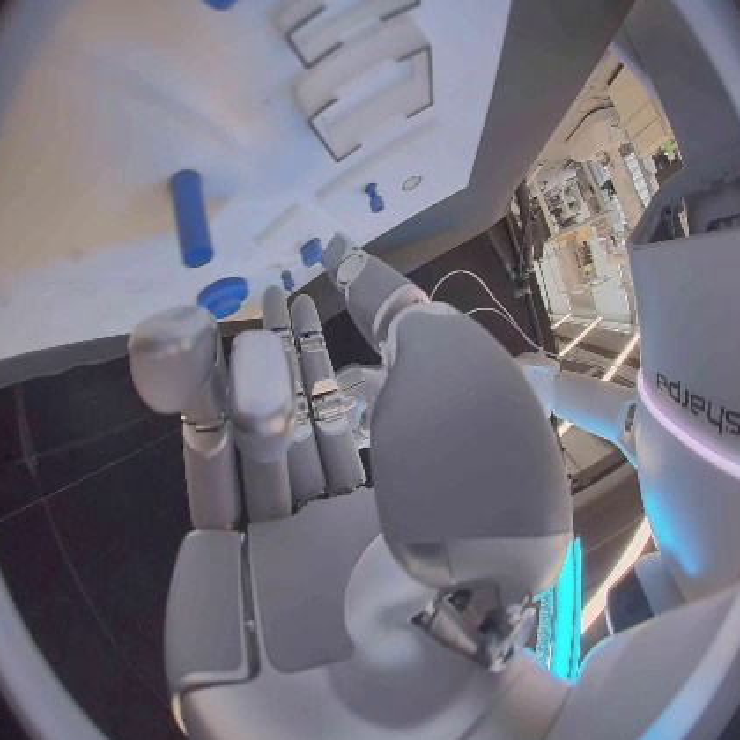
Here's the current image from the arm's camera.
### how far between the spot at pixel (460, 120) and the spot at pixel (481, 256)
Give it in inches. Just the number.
24.3

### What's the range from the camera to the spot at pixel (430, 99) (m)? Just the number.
0.098

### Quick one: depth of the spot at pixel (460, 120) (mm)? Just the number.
147

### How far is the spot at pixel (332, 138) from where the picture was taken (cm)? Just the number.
10.3

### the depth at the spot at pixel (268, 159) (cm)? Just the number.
11.4

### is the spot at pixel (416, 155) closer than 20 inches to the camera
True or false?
True

